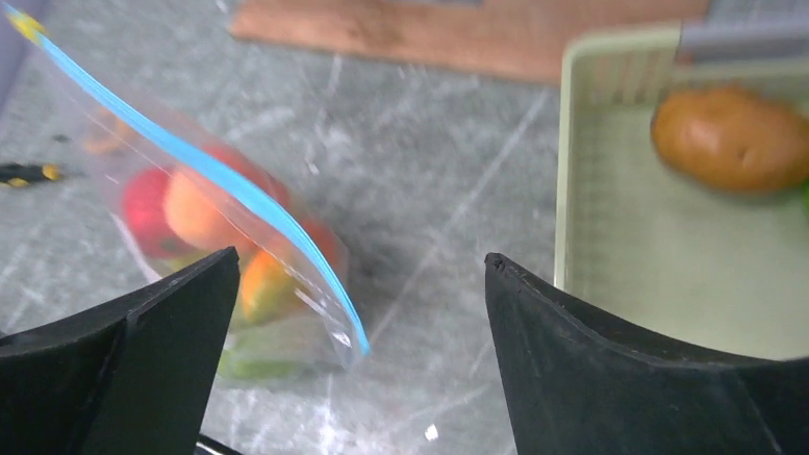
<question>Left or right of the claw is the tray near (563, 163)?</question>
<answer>Right.</answer>
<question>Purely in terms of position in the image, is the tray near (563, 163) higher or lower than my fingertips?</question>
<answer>Higher.</answer>
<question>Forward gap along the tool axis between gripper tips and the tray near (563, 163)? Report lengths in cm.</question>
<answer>10.9 centimetres.</answer>
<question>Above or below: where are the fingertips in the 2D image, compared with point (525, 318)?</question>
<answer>Above.</answer>
